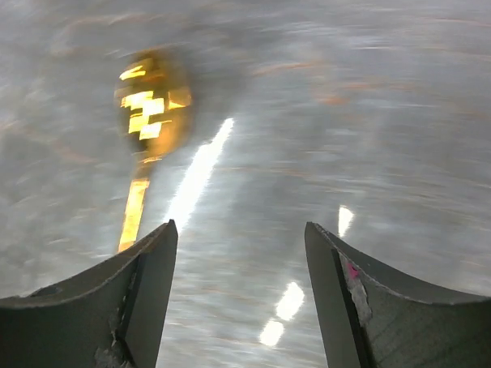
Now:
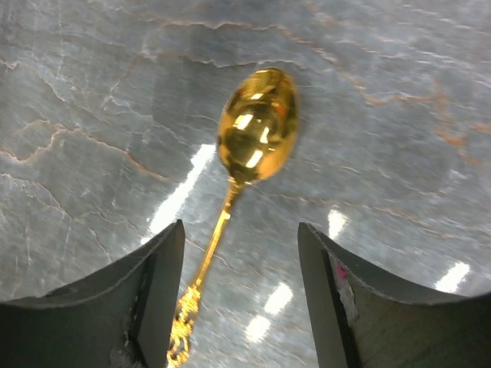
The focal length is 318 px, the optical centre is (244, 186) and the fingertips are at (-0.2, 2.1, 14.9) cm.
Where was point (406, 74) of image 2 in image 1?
[280, 45]
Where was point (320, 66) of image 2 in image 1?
[204, 46]
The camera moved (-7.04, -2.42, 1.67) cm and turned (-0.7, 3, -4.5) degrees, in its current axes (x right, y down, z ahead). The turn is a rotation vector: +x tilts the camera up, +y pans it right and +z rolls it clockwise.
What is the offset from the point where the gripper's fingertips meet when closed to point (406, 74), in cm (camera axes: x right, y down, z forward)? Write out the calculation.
In image 1: (280, 45)
Lens distortion: small
With the camera's turn undone = (280, 45) rotated by (0.7, -3, 4.5) degrees = (274, 44)
Shift in x = 274 − 406 = -132 px
Pixels from centre = 274 − 244 = 30 px
Depth = (focal length × move right − pixels from centre × move ahead) / shift = (318 × (-7.04) − 30 × 1.67) / (-132) = (-2238.72 − 50.1) / (-132) = -2288.82 / (-132) = 17.3 cm
Right of the camera = (x − centre x) × depth / focal length = (406 − 244) × 17.3 / 318 = 8.8 cm
Down from the camera = (y − centre y) × depth / focal length = (74 − 186) × 17.3 / 318 = -6.1 cm
From the fingertips = (right, down, depth) − fingertips = (8.8, -6.1, 17.3) − (-0.2, 2.1, 14.9) = (9.0, -8.2, 2.4) cm
If I closed now, would that point be between the fingertips? no
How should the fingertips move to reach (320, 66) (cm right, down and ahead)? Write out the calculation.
In image 1: (204, 46)
Lens distortion: small
With the camera's turn undone = (204, 46) rotated by (0.7, -3, 4.5) degrees = (198, 37)
Shift in x = 198 − 320 = -122 px
Pixels from centre = 198 − 244 = -46 px
Depth = (focal length × move right − pixels from centre × move ahead) / shift = (318 × (-7.04) − (-46) × 1.67) / (-122) = (-2238.72 − (-76.82)) / (-122) = -2161.9 / (-122) = 17.7 cm
Right of the camera = (x − centre x) × depth / focal length = (320 − 244) × 17.7 / 318 = 4.2 cm
Down from the camera = (y − centre y) × depth / focal length = (66 − 186) × 17.7 / 318 = -6.7 cm
From the fingertips = (right, down, depth) − fingertips = (4.2, -6.7, 17.7) − (-0.2, 2.1, 14.9) = (4.4, -8.8, 2.8) cm
If I closed now, would that point be between the fingertips? no
